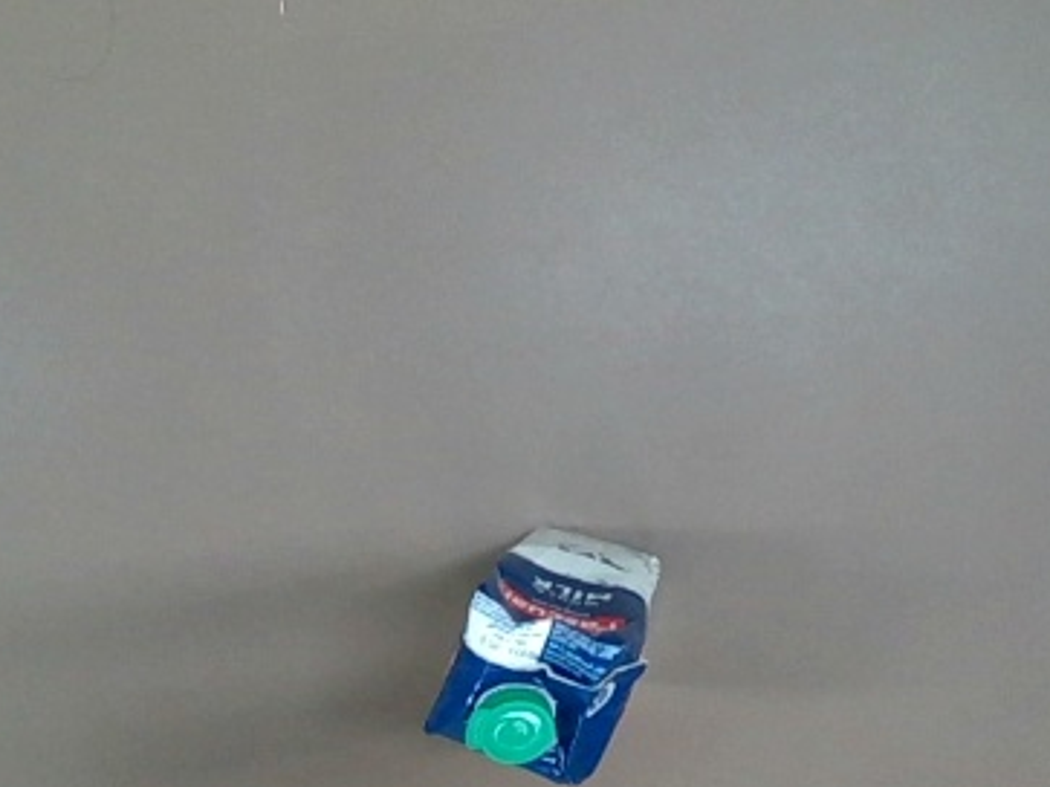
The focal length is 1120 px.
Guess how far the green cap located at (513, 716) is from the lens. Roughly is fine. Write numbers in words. Forty-three centimetres.
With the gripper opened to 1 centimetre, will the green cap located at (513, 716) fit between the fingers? No.
